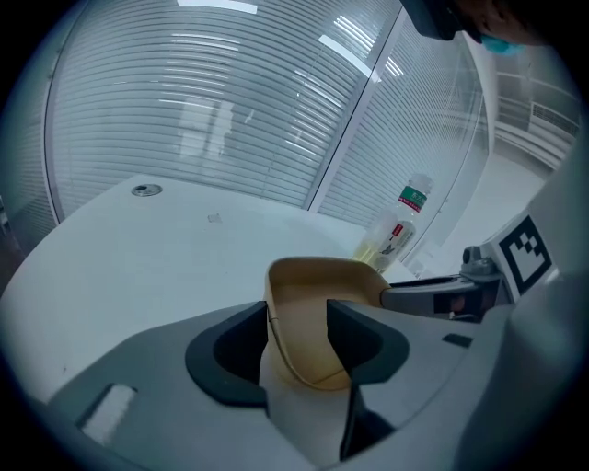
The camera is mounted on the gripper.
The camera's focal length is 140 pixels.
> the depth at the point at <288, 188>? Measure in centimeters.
41.9 centimeters
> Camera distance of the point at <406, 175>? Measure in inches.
20.6 inches
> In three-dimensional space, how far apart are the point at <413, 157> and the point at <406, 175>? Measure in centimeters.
9.0 centimeters
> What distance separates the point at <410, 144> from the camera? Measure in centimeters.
43.3 centimeters
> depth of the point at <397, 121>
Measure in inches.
14.3 inches
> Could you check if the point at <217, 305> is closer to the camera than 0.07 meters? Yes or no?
no
